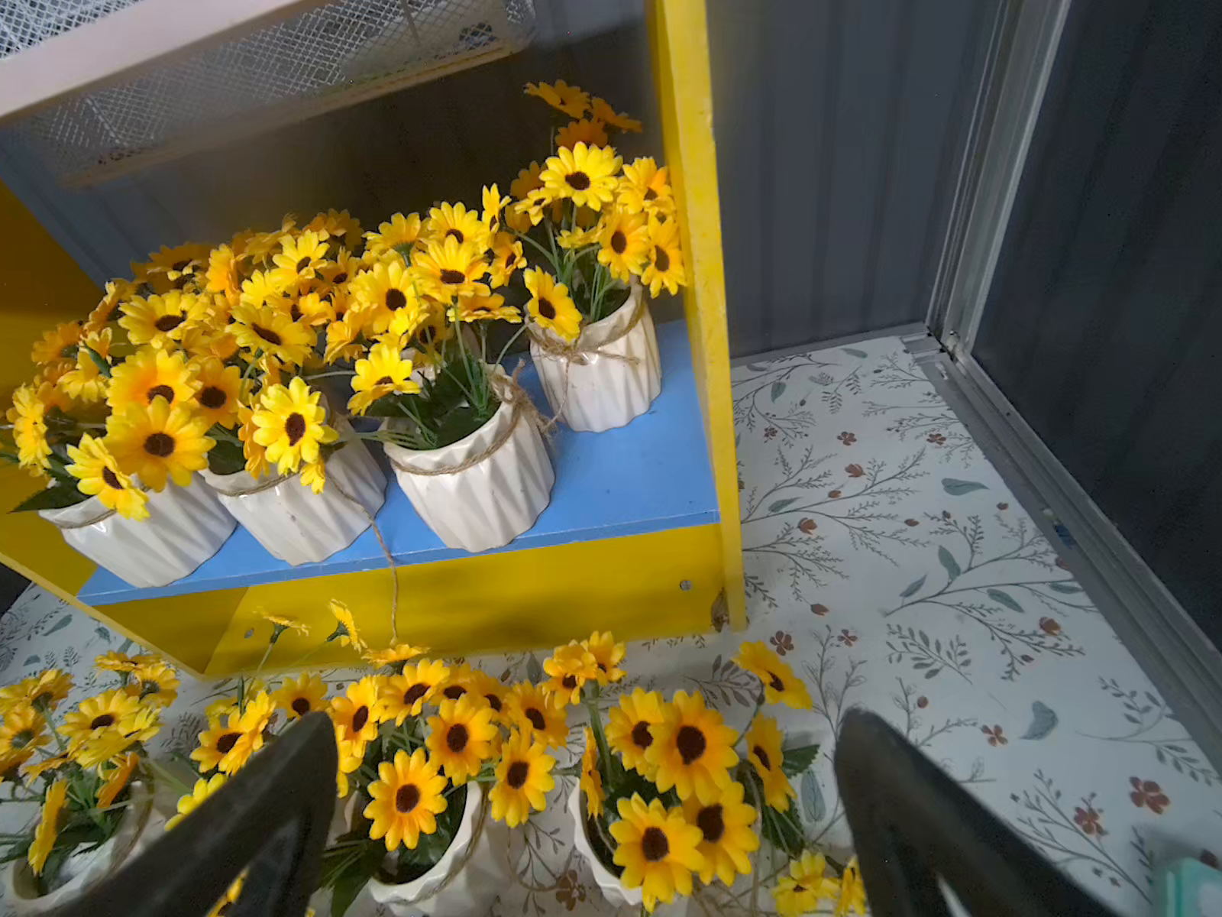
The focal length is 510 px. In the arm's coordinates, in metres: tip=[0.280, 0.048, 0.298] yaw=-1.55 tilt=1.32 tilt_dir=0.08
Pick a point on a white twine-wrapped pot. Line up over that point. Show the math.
White twine-wrapped pot: at (461, 886)
Where the gripper would land: below the picture
Gap right in the picture ≈ -0.135 m
Gap up in the picture ≈ 0.027 m
Picture right, in the arm's axes = (cos(yaw), sin(yaw)) = (cos(-1.55), sin(-1.55)) = (0.021, -1.000)
Picture up, in the arm's axes = (-sin(yaw), cos(yaw)) = (1.000, 0.021)
Move = gap right × picture right + gap up × picture up = -0.135 × (0.021, -1.000) + 0.027 × (1.000, 0.021) = (0.024, 0.136) m
Target = tip + move = (0.280, 0.048) + (0.024, 0.136) = (0.304, 0.184) m
Length of the move = √(0.024² + 0.136²) = 0.138 m
Lined up already (within 0.02 m)? 0.138 ≥ 0.02, so no
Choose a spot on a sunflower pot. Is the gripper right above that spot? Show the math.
Sunflower pot: at (476, 501)
Where the gripper would land: below the picture
Gap right in the picture ≈ -0.097 m
Gap up in the picture ≈ 0.170 m
Picture right, in the arm's axes = (cos(yaw), sin(yaw)) = (cos(-1.55), sin(-1.55)) = (0.021, -1.000)
Picture up, in the arm's axes = (-sin(yaw), cos(yaw)) = (1.000, 0.021)
Move = gap right × picture right + gap up × picture up = -0.097 × (0.021, -1.000) + 0.170 × (1.000, 0.021) = (0.168, 0.101) m
Target = tip + move = (0.280, 0.048) + (0.168, 0.101) = (0.448, 0.149) m
Length of the move = √(0.168² + 0.101²) = 0.196 m
Lined up (within 0.02 m)? 0.196 ≥ 0.02, so no
